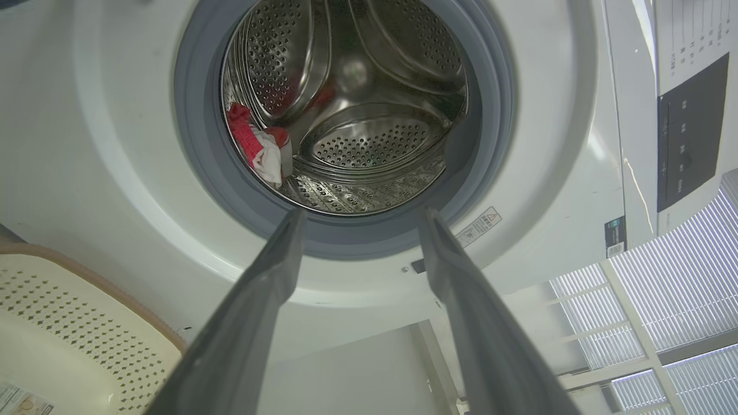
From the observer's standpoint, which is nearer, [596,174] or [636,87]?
[636,87]

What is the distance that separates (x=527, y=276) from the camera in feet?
1.241

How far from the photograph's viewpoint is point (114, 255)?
14.70 inches

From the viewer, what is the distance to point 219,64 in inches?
12.06

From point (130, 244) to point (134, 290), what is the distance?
4.09 inches

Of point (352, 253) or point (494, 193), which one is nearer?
point (494, 193)

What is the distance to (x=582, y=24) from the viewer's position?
226 mm

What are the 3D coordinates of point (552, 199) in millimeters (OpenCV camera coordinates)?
(208, 0, 315)

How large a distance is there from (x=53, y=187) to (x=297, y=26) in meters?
0.492

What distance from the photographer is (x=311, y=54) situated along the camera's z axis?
59.7 cm

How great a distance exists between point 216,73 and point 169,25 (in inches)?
2.58

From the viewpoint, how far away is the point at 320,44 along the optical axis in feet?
1.918

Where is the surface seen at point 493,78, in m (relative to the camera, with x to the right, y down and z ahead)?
(0.116, -0.112, 0.257)

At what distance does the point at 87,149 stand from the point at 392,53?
20.64 inches

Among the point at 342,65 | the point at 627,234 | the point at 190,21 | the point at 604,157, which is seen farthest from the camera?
the point at 342,65

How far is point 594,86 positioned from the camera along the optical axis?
9.81 inches

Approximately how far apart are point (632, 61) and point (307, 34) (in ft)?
1.788

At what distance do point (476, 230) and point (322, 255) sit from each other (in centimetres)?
20.6

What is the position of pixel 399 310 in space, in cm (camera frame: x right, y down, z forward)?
(4.9, 16.5, 42.2)

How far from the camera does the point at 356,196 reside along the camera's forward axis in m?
0.717

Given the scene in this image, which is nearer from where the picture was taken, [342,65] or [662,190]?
[662,190]

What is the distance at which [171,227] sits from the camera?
357 millimetres

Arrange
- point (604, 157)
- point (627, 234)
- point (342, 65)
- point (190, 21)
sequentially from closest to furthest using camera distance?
1. point (190, 21)
2. point (604, 157)
3. point (627, 234)
4. point (342, 65)
